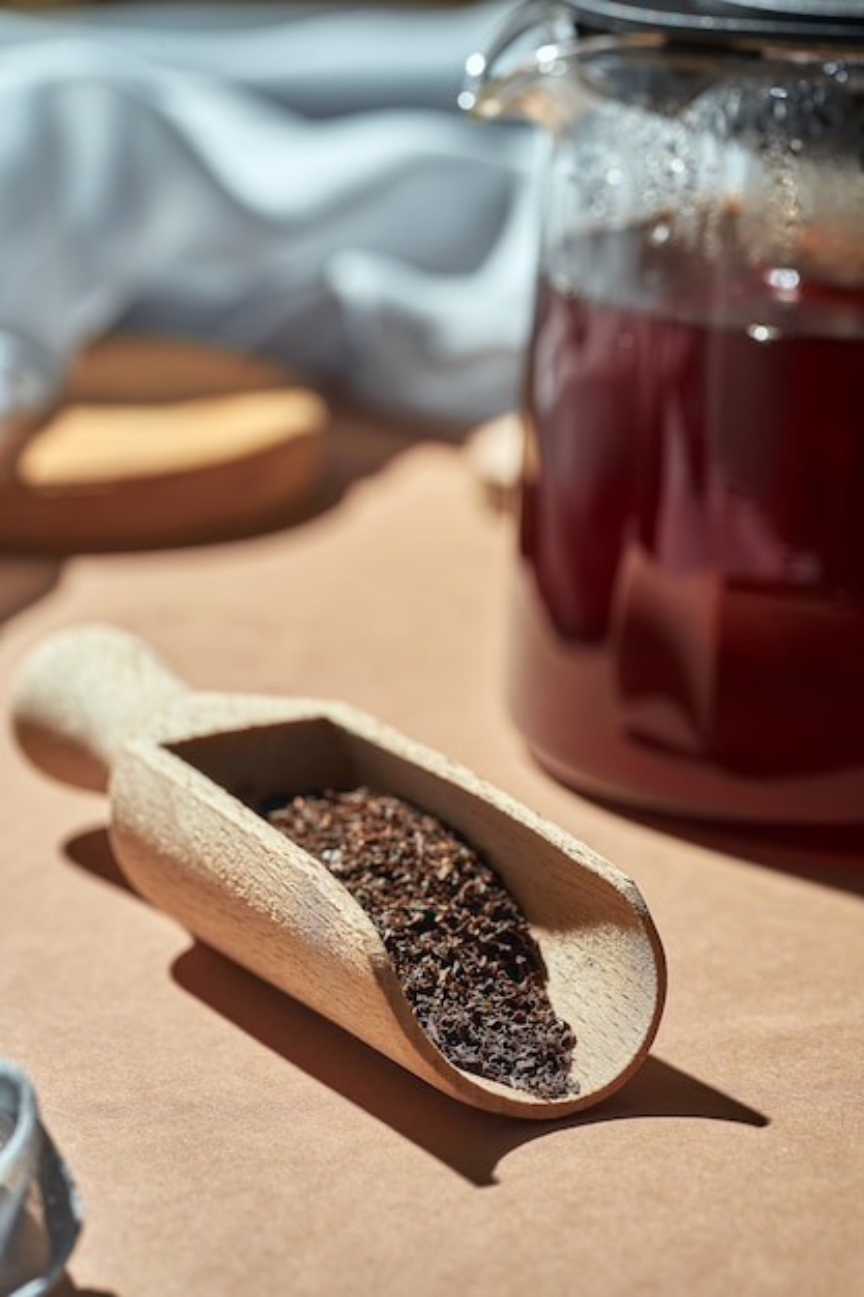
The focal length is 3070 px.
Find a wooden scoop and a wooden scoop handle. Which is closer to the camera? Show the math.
Wooden scoop: pixel (293, 894), depth ≈ 34.0 cm
Wooden scoop handle: pixel (88, 701), depth ≈ 39.6 cm
Depths: 34.0 < 39.6
Closer to the camera: wooden scoop
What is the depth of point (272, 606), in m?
0.498
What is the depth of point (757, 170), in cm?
39.2
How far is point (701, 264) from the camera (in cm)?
39.5
